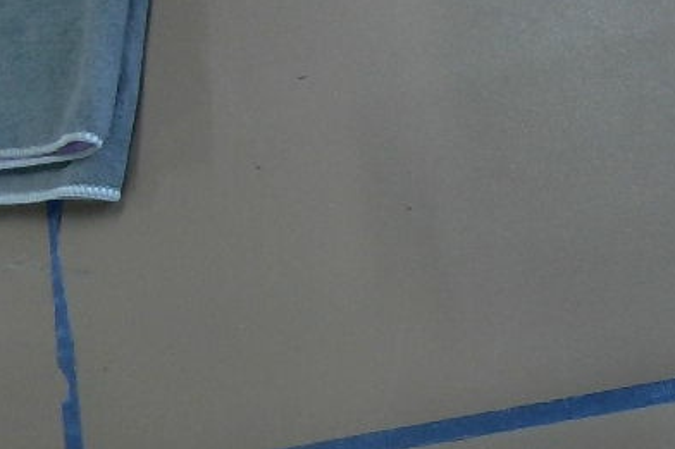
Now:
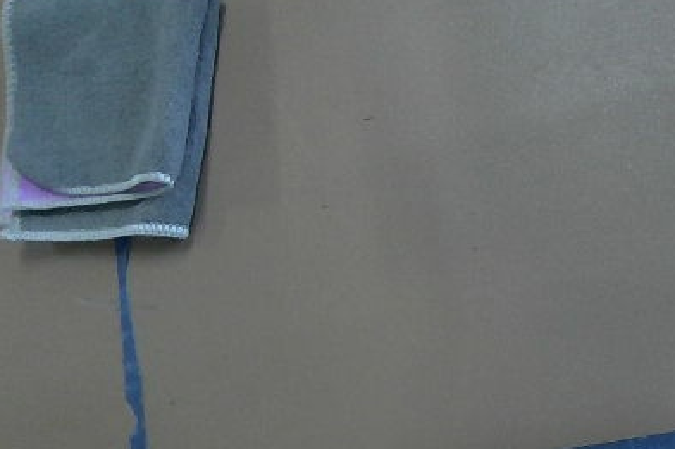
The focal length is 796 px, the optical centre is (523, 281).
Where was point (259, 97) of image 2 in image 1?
[191, 56]
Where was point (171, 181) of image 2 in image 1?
[99, 141]
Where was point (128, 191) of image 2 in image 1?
[56, 153]
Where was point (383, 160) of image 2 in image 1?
[317, 120]
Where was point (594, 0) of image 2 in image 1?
out of view
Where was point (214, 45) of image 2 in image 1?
[145, 3]
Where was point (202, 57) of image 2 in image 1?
[132, 15]
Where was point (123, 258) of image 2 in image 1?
[54, 222]
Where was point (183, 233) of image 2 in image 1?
[114, 195]
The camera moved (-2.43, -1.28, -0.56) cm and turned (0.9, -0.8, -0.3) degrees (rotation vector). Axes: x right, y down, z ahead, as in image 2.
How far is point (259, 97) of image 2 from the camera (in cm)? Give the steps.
Match in image 1: (191, 56)
Lens distortion: small
Without the rotation = (191, 56) rotated by (-0.9, 0.8, 0.3) degrees = (207, 69)
Parallax in x = 207 − 259 = -52 px
Pixels from centre = 207 − 523 = -316 px
Depth = (focal length × move right − pixels from centre × move ahead) ÷ parallax = (796 × (-2.43) − (-316) × (-0.56)) ÷ (-52) = (-1934.28 − 176.96) ÷ (-52) = -2111.24 ÷ (-52) = 40.6 cm
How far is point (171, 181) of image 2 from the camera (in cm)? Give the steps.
Match in image 1: (99, 141)
Lens distortion: small
Without the rotation = (99, 141) rotated by (-0.9, 0.8, 0.3) degrees = (115, 153)
Parallax in x = 115 − 171 = -56 px
Pixels from centre = 115 − 523 = -408 px
Depth = (focal length × move right − pixels from centre × move ahead) ÷ parallax = (796 × (-2.43) − (-408) × (-0.56)) ÷ (-56) = (-1934.28 − 228.48) ÷ (-56) = -2162.76 ÷ (-56) = 38.6 cm
